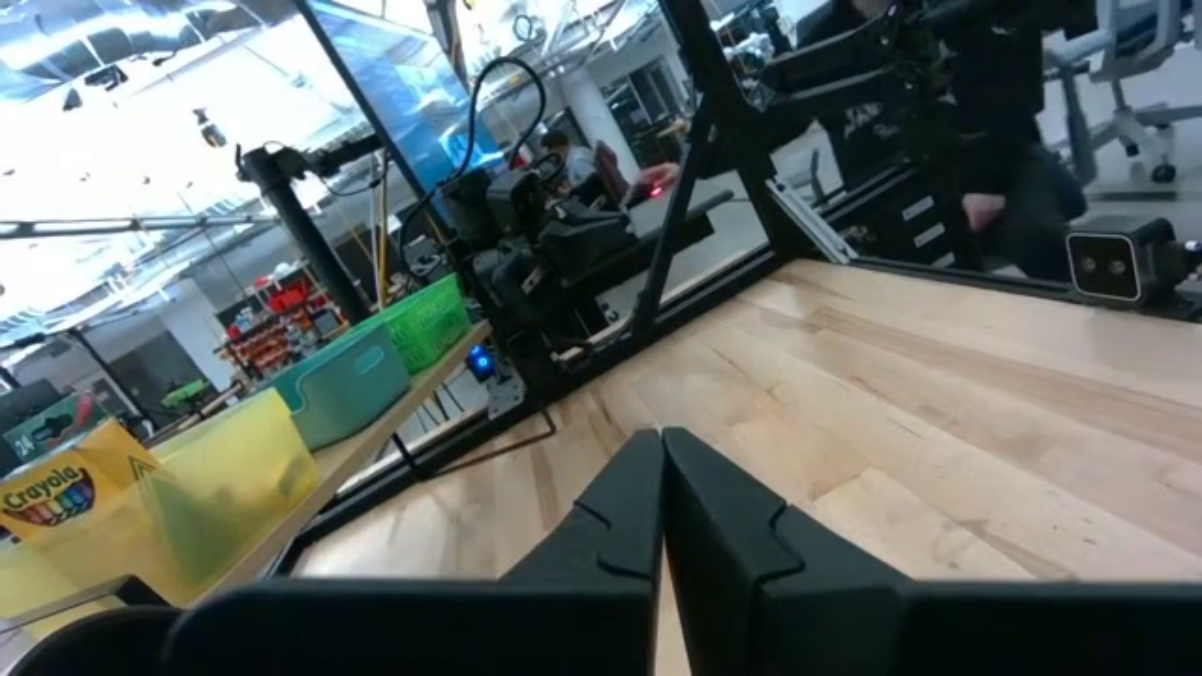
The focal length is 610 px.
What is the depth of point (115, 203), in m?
3.975
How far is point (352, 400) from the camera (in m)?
0.469
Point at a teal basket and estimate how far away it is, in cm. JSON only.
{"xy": [340, 387], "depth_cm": 46.2}
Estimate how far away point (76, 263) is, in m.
4.015
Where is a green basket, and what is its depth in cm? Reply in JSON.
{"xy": [427, 322], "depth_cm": 58.0}
